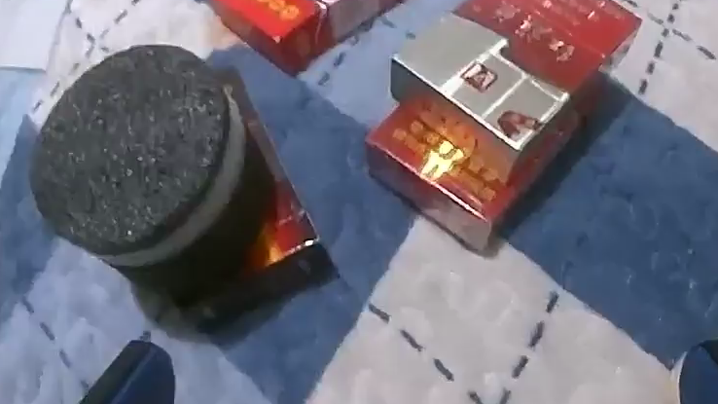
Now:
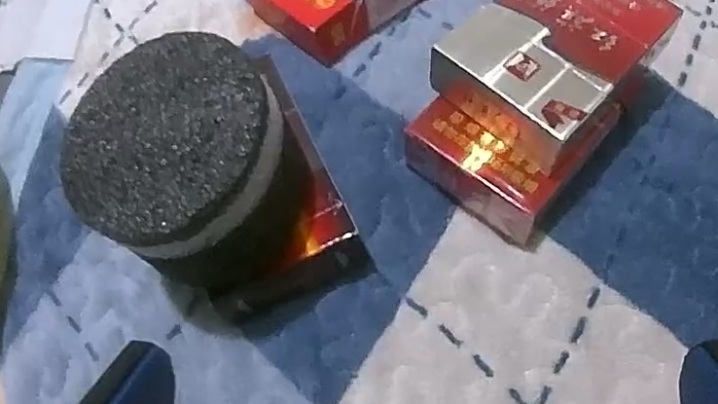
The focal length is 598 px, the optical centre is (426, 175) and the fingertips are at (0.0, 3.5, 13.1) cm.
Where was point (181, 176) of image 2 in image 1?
[146, 186]
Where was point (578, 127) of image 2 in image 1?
[534, 136]
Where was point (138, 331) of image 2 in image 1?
[110, 336]
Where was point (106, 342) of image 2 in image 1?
[79, 348]
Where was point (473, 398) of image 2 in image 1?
[434, 402]
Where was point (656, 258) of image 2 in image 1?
[614, 264]
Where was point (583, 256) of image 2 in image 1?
[541, 262]
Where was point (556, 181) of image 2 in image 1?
[514, 189]
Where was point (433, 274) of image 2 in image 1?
[394, 280]
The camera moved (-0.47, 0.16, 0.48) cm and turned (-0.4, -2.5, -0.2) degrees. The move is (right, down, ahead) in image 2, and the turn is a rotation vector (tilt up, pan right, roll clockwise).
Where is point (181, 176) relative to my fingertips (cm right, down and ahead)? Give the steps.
Same point in image 1: (146, 186)
Lens distortion: too large to triangulate
Depth by eye ≈ 14.5 cm
Right of the camera ≈ -6.3 cm
Down from the camera ≈ 0.0 cm
Offset = (right, down, depth) - fingertips = (-6.3, 0.0, 14.5) - (0.0, 3.5, 13.1) = (-6.3, -3.5, 1.4) cm
If I closed now, would that point be between the fingertips? no
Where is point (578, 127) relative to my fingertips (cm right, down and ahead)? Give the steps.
Same point in image 1: (534, 136)
Lens distortion: too large to triangulate
Depth by eye ≈ 18.2 cm
Right of the camera = (x - centre x) × depth / focal length = (578 - 426) × 18.2 / 598 = 4.6 cm
Down from the camera = (y - centre y) × depth / focal length = (127 - 175) × 18.2 / 598 = -1.5 cm
Offset = (right, down, depth) - fingertips = (4.6, -1.5, 18.2) - (0.0, 3.5, 13.1) = (4.6, -5.0, 5.1) cm
If I closed now, would that point be between the fingertips? no
